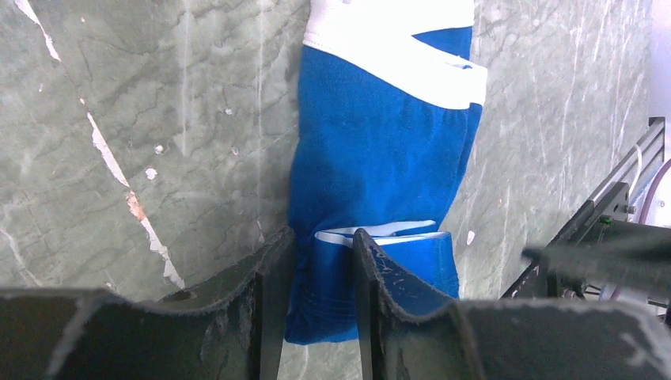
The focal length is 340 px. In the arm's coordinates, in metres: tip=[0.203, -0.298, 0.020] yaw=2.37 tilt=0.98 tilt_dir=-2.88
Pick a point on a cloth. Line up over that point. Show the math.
Cloth: at (392, 85)
Going straight down, the gripper lands at: (320, 232)
Offset right in the picture ~ 0.027 m
Offset up in the picture ~ 0.064 m
Picture right, in the arm's axes = (cos(yaw), sin(yaw)) = (cos(2.37), sin(2.37)) = (-0.717, 0.697)
Picture up, in the arm's axes = (-sin(yaw), cos(yaw)) = (-0.697, -0.717)
Move = offset right * picture right + offset up * picture up = 0.027 * (-0.717, 0.697) + 0.064 * (-0.697, -0.717) = (-0.064, -0.027) m
Target = tip + move = (0.203, -0.298) + (-0.064, -0.027) = (0.139, -0.325) m
Distance to move = sqrt((-0.064)**2 + (-0.027)**2) = 0.069 m
Lined up already (within 0.02 m)? 0.069 >= 0.02, so no
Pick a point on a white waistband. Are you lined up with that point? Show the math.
White waistband: at (355, 33)
Going straight down, the gripper lands at: (320, 232)
Offset right in the picture ~ 0.010 m
Offset up in the picture ~ 0.084 m
Picture right, in the arm's axes = (cos(yaw), sin(yaw)) = (cos(2.37), sin(2.37)) = (-0.717, 0.697)
Picture up, in the arm's axes = (-sin(yaw), cos(yaw)) = (-0.697, -0.717)
Move = offset right * picture right + offset up * picture up = 0.010 * (-0.717, 0.697) + 0.084 * (-0.697, -0.717) = (-0.066, -0.053) m
Target = tip + move = (0.203, -0.298) + (-0.066, -0.053) = (0.137, -0.351) m
Distance to move = sqrt((-0.066)**2 + (-0.053)**2) = 0.085 m
Lined up (within 0.02 m)? 0.085 >= 0.02, so no
